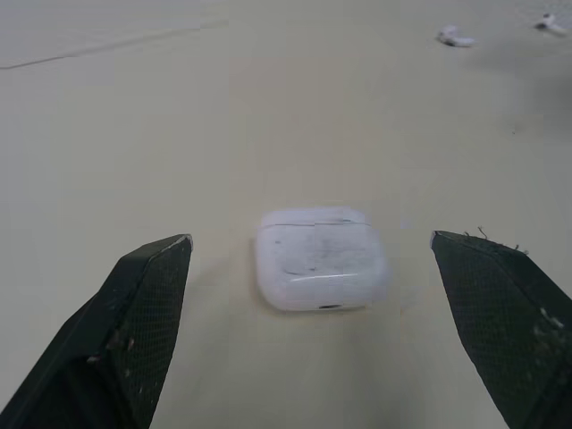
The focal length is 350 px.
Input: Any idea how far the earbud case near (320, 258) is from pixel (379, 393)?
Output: 4.9 centimeters
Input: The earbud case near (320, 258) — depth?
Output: 13.2 centimeters
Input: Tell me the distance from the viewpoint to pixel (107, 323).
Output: 6.1 centimeters
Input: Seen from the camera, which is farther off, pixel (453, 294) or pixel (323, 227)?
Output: Pixel (323, 227)
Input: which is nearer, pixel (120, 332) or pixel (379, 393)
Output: Pixel (120, 332)
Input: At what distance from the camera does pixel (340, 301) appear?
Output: 12.9 centimeters
